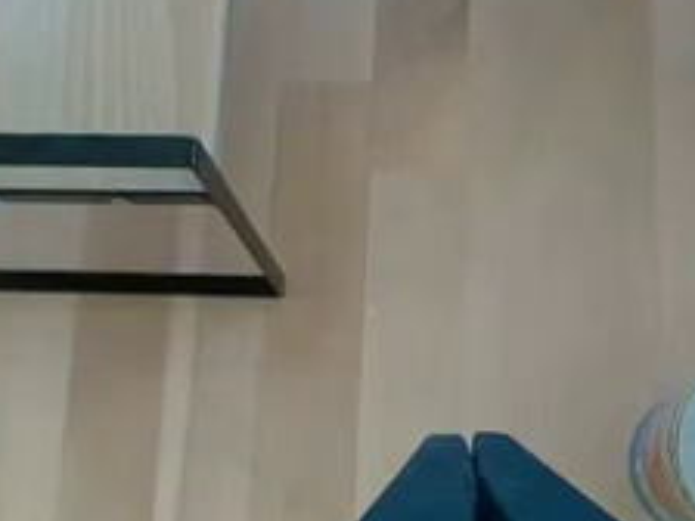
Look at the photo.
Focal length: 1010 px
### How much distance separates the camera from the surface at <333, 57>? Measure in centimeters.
approx. 52.1 centimeters

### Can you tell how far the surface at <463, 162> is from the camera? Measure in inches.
approx. 19.7 inches

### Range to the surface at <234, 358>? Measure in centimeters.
approx. 48.4 centimeters

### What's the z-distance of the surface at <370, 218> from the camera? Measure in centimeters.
approx. 49.7 centimeters

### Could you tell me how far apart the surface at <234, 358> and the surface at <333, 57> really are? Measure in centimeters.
approx. 16.3 centimeters

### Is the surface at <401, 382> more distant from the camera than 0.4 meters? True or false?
true

